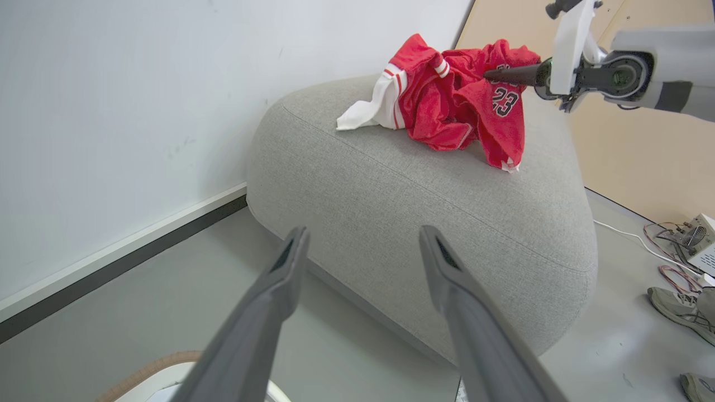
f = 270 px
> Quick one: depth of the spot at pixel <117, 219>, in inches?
Looks like 16.6 in.
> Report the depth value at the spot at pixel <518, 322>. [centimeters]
Somewhere near 33.0 cm.
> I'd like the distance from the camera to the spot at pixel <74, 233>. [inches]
That's 14.7 in.
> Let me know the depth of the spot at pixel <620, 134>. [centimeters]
The depth is 117.9 cm.
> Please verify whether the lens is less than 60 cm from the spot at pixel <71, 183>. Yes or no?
Yes
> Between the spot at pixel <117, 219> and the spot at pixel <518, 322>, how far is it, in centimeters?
Estimated: 60.4 cm.
